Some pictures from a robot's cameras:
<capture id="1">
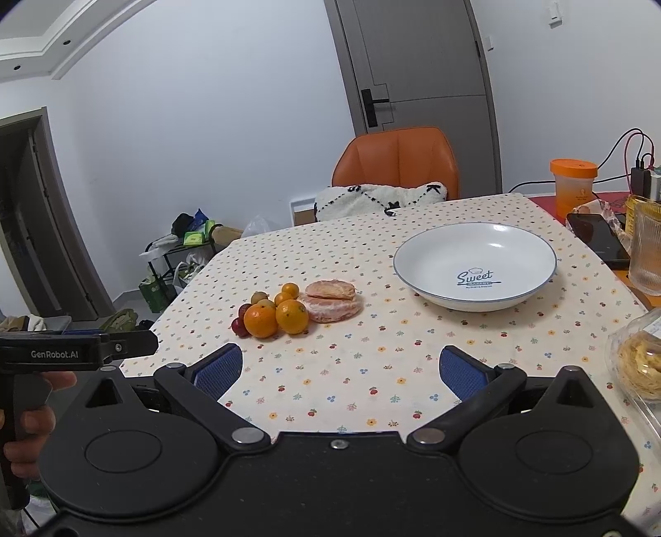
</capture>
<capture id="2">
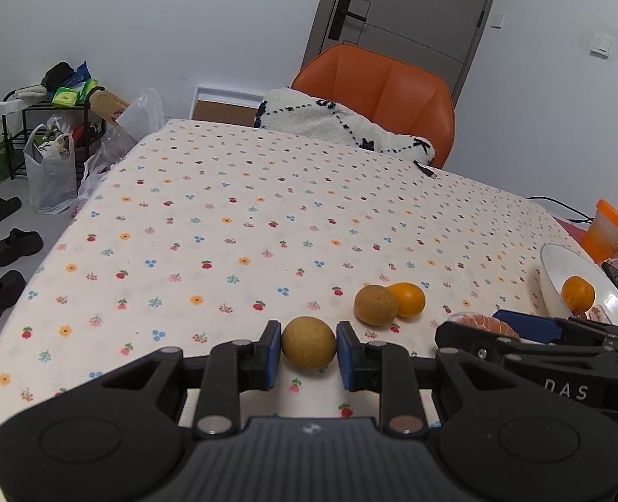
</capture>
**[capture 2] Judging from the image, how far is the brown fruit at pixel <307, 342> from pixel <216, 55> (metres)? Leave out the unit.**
1.62

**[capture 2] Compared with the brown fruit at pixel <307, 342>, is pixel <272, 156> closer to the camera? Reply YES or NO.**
NO

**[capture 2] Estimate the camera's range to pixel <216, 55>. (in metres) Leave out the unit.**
1.35

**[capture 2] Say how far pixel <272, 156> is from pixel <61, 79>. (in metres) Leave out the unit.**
1.58

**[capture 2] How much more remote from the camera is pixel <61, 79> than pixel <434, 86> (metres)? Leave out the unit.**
0.29

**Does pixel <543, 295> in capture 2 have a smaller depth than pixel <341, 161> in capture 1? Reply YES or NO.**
YES

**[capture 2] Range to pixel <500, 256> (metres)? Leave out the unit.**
0.33

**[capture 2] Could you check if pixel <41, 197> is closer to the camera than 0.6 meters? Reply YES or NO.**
NO

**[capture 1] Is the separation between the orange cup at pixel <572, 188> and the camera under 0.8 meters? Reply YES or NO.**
YES

